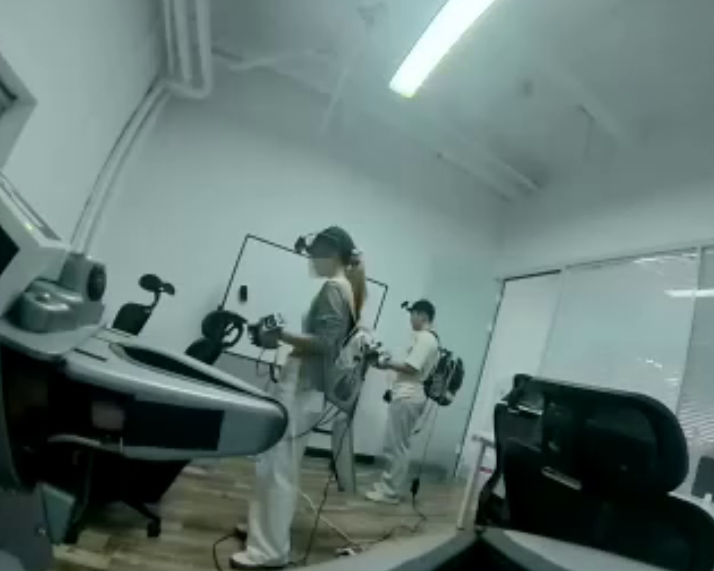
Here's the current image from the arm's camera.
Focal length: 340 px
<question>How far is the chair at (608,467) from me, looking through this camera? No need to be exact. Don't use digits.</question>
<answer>forty-one centimetres</answer>
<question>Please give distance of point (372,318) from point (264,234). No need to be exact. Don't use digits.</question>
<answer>one hundred twenty-five centimetres</answer>
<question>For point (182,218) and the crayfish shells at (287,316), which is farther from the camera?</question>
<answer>no crayfish shells in view</answer>
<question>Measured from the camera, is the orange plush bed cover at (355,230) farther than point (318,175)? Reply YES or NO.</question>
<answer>not found</answer>
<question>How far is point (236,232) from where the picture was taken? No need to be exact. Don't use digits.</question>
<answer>three hundred twenty-two centimetres</answer>
